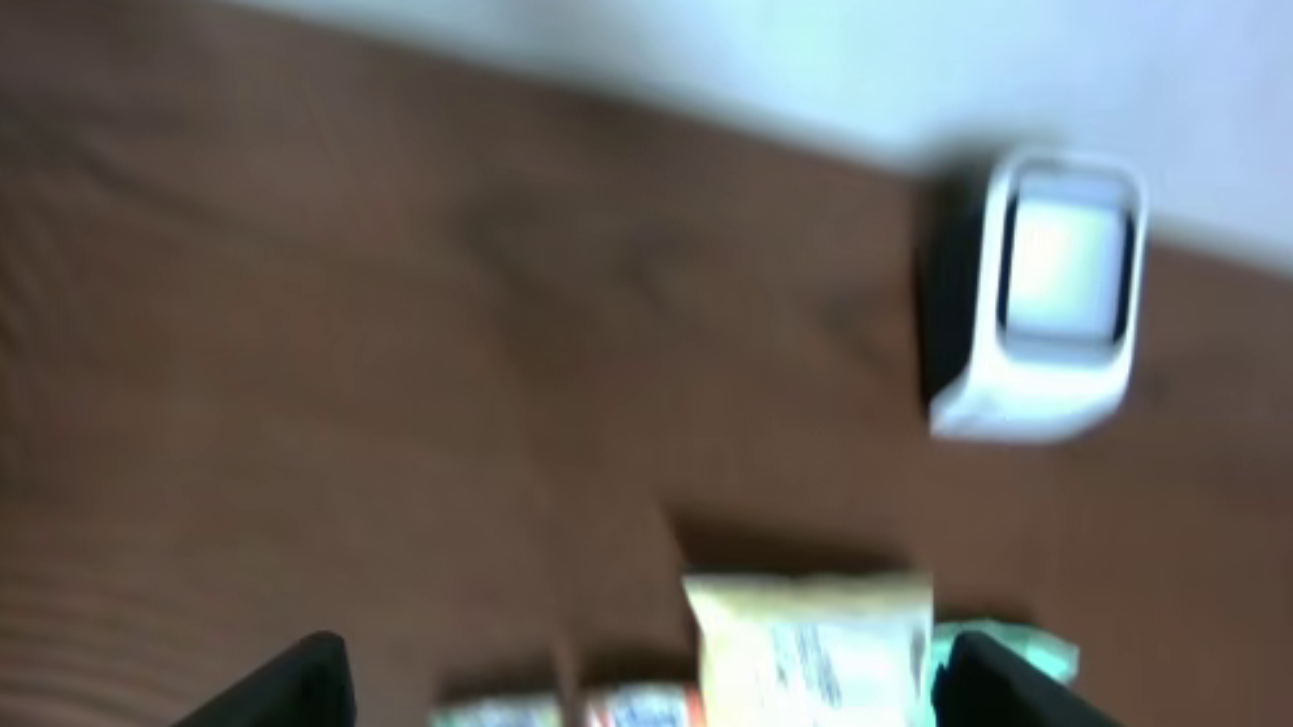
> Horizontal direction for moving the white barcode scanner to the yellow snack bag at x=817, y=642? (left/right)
Left.
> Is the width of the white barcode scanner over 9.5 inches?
Nope.
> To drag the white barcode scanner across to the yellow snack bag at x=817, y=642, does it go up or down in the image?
Down.
